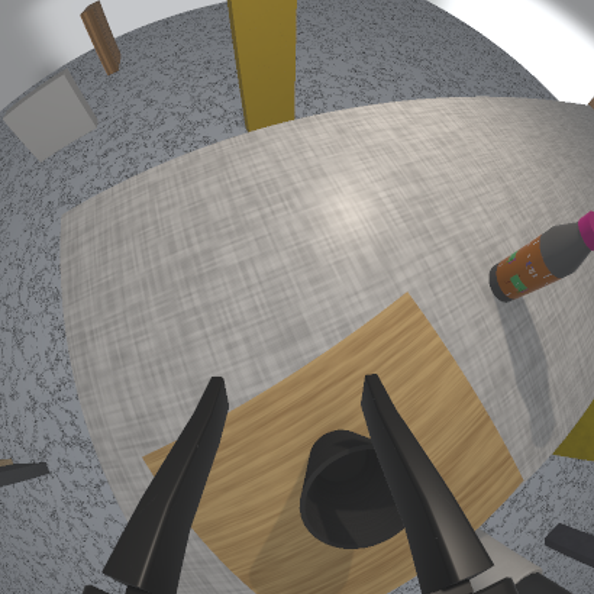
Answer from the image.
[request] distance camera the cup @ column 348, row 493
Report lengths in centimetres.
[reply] about 18.7 cm
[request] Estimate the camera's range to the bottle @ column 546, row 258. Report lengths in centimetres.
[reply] about 17.4 cm
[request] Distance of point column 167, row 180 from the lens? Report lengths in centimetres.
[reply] about 28.6 cm
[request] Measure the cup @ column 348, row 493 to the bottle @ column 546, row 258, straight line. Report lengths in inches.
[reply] about 10.1 in
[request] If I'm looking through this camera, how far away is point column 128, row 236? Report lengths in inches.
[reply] about 10.5 in
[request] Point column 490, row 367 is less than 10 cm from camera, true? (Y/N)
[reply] N
